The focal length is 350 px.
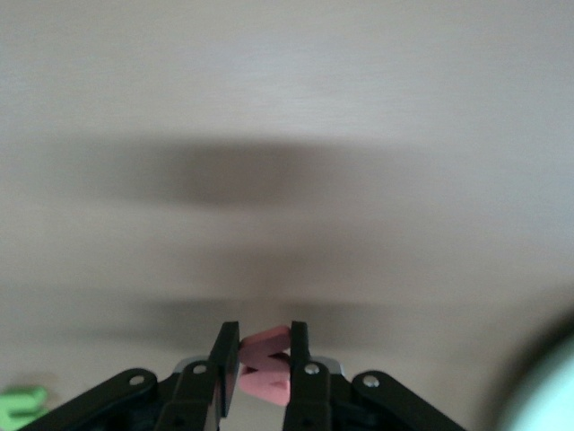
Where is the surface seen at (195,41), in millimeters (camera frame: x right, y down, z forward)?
(-42, -78, 154)

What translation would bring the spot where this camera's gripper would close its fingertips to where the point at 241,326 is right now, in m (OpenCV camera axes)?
(-0.015, -0.002, 0.021)

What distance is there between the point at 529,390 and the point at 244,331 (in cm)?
15.5

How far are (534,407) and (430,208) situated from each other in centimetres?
11.7

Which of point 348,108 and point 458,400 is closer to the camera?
point 348,108

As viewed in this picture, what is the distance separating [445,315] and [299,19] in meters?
0.163

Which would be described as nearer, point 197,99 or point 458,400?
point 197,99

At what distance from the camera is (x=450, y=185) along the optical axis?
169mm

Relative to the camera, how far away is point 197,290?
0.179 meters

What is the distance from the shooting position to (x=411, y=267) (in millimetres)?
178

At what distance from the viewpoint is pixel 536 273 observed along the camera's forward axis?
0.179 metres

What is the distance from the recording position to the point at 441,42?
0.155 meters

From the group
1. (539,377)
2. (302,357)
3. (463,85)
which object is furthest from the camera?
(539,377)

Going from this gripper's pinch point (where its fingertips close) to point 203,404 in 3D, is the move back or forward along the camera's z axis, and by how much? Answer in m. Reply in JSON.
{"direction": "back", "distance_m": 0.070}

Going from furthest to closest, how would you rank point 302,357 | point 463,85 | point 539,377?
point 539,377, point 463,85, point 302,357

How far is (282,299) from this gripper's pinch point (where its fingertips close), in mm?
25

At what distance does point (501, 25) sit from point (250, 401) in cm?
22.6

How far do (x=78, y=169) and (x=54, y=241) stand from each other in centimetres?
4.0

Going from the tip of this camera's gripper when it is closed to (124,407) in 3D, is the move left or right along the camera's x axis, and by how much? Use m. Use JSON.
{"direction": "left", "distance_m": 0.037}

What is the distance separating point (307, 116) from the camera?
0.162 m

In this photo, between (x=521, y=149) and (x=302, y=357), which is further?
(x=521, y=149)

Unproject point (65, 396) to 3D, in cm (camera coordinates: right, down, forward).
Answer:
(-12.5, 10.0, 19.2)

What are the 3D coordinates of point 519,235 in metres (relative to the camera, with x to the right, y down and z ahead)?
(0.117, 0.010, 0.175)

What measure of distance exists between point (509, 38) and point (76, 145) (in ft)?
0.674

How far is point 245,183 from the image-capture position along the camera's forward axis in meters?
0.168

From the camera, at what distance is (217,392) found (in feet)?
0.381

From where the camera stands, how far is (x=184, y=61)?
6.13 inches
